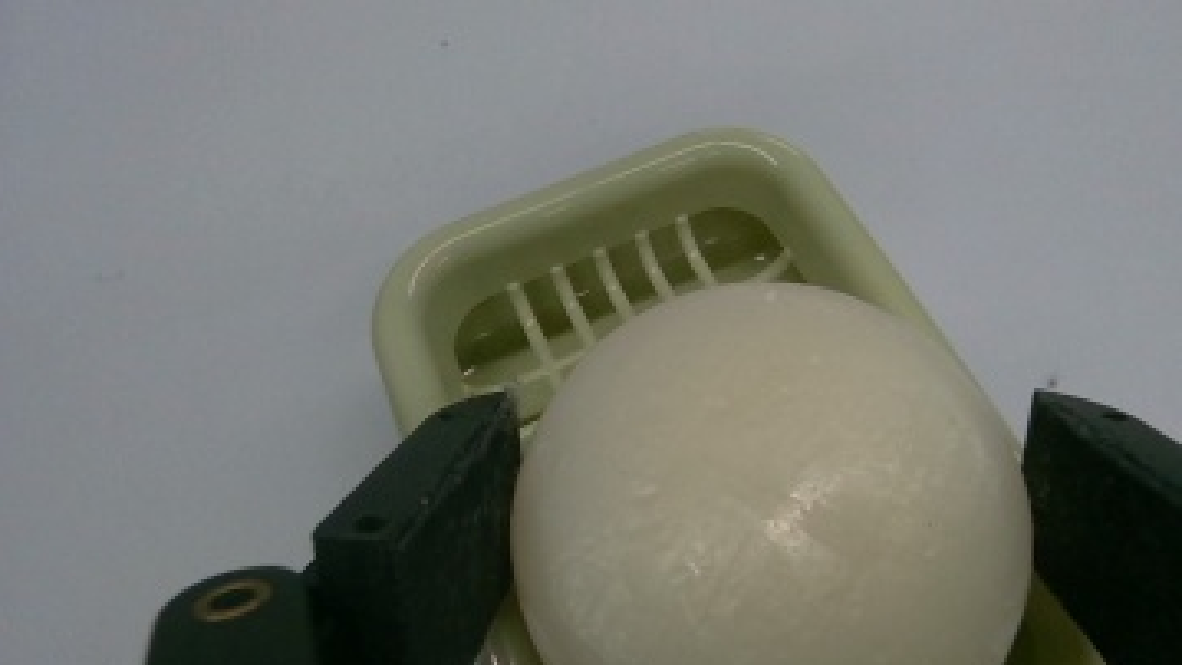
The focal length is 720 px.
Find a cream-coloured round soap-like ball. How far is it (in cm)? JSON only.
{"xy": [768, 528], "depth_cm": 7.2}
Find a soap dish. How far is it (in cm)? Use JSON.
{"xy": [712, 212], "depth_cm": 14.0}
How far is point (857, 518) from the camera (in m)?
0.073
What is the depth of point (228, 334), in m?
0.154
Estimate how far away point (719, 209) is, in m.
0.140
